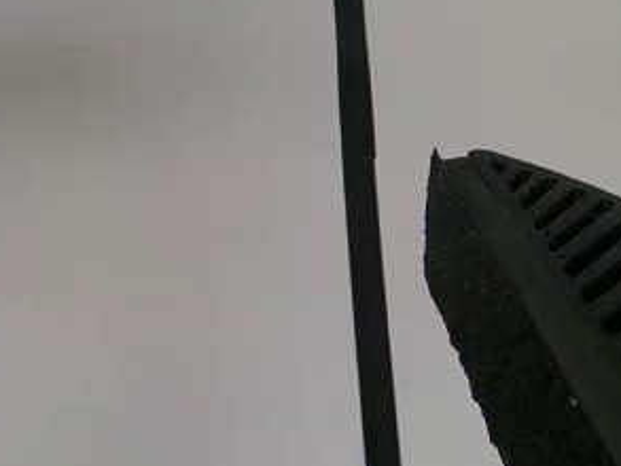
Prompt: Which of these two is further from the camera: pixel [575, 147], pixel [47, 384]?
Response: pixel [575, 147]

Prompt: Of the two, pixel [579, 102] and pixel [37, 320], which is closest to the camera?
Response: pixel [37, 320]

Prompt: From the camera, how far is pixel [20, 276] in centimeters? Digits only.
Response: 42.7

